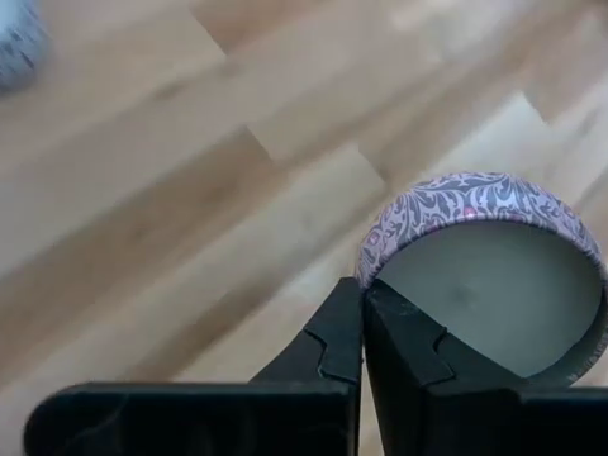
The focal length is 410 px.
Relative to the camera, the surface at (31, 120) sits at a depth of 8.5 inches.
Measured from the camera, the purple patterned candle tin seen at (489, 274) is 4.2 inches away.
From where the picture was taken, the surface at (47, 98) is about 8.7 inches away.
